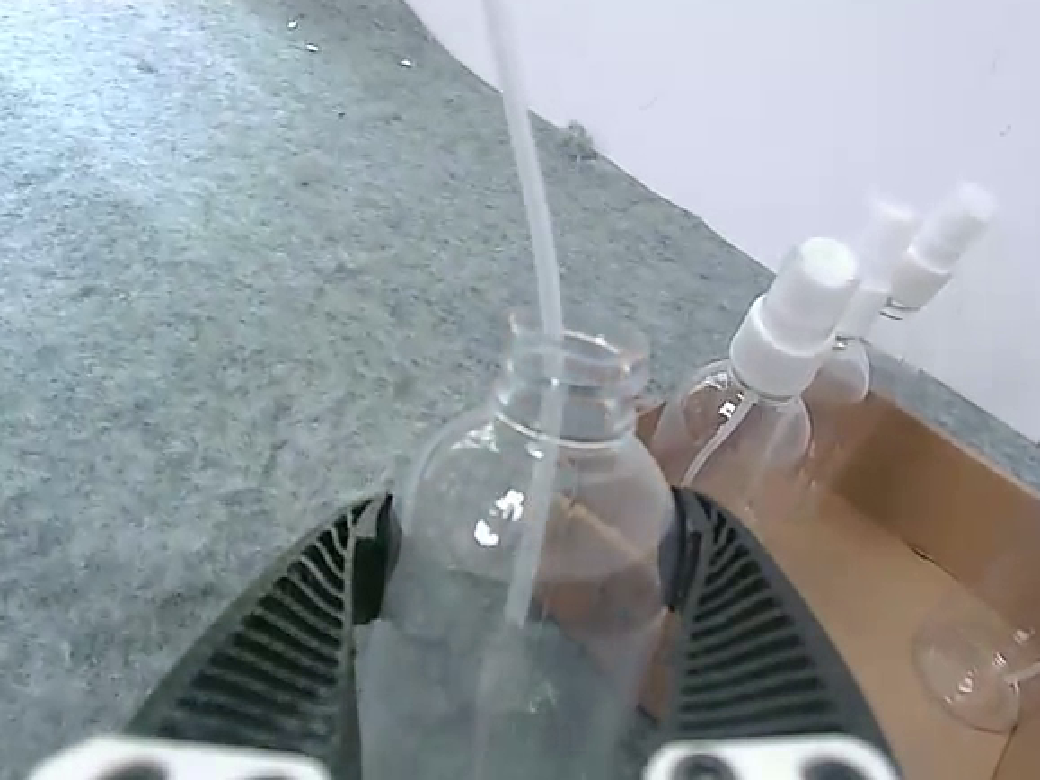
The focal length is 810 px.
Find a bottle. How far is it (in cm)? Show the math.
Location: (473, 689)
Opposite edges: (402, 540), (660, 576)
Span in the image = √((660 - 402)² + (576 - 540)²) = 260 px
Physical span ≈ 3.8 cm
Distance = focal length × physical span / span in the image = 810 × 3.8 / 260 = 11.8 cm
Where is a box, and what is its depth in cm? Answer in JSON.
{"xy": [916, 514], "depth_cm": 32.2}
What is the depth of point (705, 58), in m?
0.495
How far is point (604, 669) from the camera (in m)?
0.123
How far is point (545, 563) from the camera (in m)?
0.113
